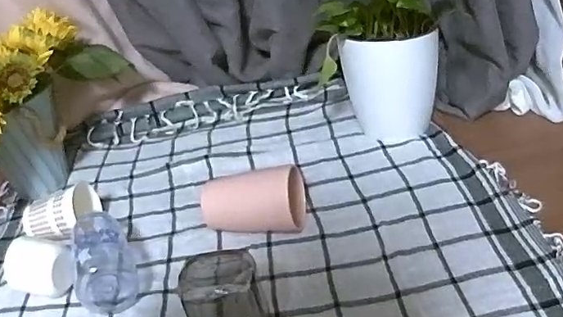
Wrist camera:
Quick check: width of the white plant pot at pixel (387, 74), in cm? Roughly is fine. 12 cm
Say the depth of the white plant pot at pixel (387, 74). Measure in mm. 635 mm
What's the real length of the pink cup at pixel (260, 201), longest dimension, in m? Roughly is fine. 0.12 m
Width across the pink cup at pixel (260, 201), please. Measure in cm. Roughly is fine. 7 cm
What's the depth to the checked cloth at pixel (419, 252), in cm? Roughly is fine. 51 cm
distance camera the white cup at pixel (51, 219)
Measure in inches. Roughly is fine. 24 in
